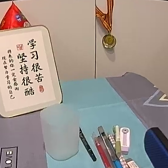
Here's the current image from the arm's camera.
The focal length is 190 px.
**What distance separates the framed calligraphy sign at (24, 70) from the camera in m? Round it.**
0.50

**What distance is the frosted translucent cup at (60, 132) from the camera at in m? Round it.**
0.32

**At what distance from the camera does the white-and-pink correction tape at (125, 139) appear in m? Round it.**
0.40

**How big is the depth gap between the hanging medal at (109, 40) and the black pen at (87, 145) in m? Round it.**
0.41

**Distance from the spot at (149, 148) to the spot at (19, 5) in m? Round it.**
0.75

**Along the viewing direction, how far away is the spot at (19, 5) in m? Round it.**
0.69

